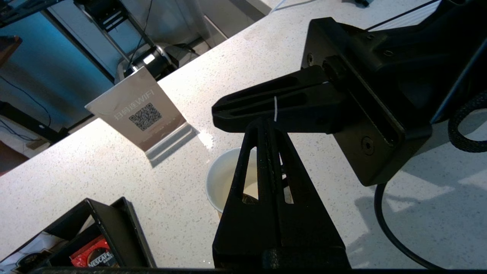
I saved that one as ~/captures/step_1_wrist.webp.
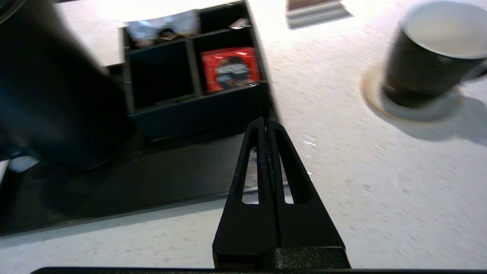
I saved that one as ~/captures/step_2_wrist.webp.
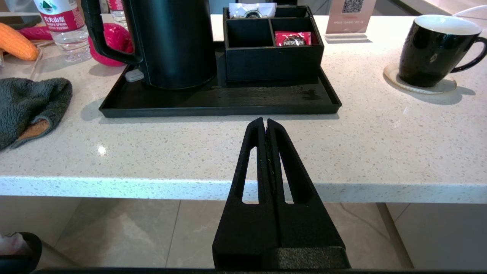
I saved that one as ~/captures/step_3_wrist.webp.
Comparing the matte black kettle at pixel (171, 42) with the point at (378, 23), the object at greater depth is the point at (378, 23).
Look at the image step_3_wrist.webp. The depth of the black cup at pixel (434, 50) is 38.1 cm.
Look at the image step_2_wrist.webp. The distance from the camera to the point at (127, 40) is 30.4 cm.
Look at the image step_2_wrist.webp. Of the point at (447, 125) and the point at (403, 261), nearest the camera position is the point at (403, 261).
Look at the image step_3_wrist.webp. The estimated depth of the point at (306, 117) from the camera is 37.1 cm.
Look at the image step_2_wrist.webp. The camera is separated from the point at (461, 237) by 24.1 cm.
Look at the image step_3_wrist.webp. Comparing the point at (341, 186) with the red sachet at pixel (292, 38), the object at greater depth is the red sachet at pixel (292, 38).
